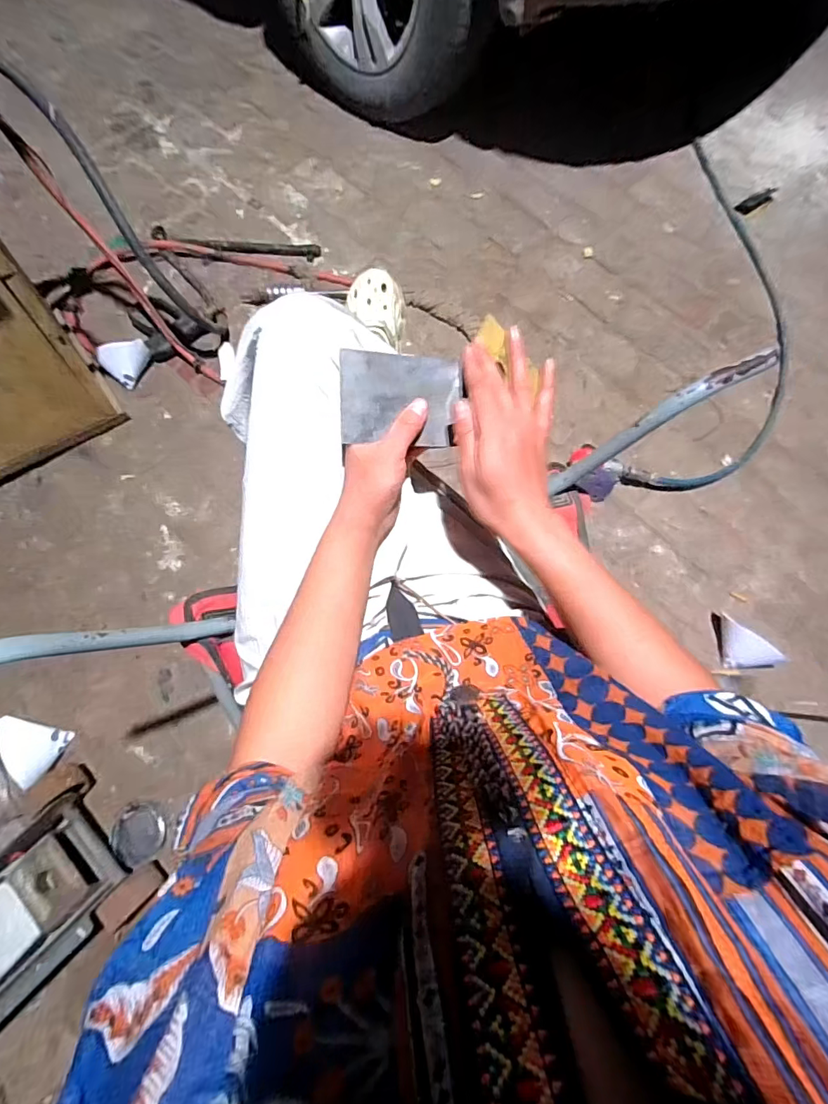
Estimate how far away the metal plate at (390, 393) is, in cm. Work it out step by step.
Edges: (340, 396), (463, 396)
True span: about 10.5 cm
Span in pixels = 463 - 340 = 123 px
Focal length: about 470 px
Distance from the camera = focal length * true span / span in pixels = 470 * 10.5 / 123 = 40.1 cm
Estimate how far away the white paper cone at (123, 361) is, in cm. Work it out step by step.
Edges: (95, 356), (152, 356)
True span: about 12.9 cm
Span in pixels = 152 - 95 = 57 px
Distance from the camera = focal length * true span / span in pixels = 470 * 12.9 / 57 = 106.4 cm
